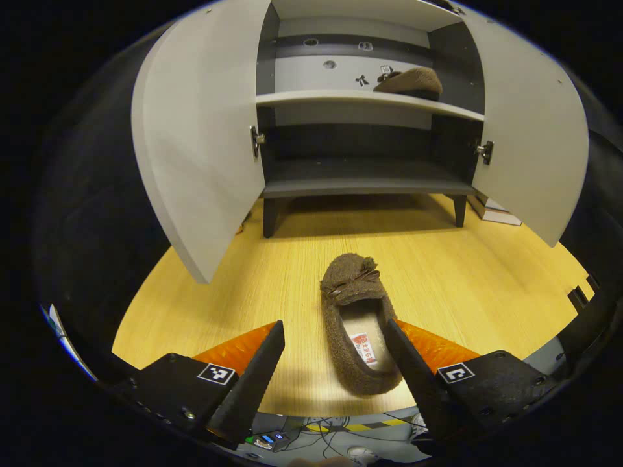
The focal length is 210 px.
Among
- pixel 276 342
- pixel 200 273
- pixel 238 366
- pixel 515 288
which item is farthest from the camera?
pixel 515 288

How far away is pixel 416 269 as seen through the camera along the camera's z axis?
0.31 metres

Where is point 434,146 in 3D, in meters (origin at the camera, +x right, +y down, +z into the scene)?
(0.337, -0.284, 0.464)

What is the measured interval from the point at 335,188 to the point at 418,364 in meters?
0.31

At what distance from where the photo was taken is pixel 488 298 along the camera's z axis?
224mm

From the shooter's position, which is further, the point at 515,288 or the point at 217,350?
the point at 515,288

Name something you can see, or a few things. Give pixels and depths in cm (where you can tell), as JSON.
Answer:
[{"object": "brown shoe", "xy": [358, 324]}, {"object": "table", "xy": [485, 273], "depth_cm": 26.9}]

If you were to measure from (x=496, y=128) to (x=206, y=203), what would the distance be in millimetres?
476

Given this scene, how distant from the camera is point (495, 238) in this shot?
13.69 inches

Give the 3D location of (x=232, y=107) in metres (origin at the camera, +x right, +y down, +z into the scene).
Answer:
(-0.102, -0.169, 0.194)

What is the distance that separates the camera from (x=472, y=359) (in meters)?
0.06

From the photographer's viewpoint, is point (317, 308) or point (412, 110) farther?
point (412, 110)

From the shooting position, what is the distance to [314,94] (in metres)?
0.26

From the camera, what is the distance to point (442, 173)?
0.39 m

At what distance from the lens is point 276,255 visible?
0.38m

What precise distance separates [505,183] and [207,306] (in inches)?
21.97

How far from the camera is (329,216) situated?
48.0 cm

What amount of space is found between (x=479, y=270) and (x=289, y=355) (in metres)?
0.35
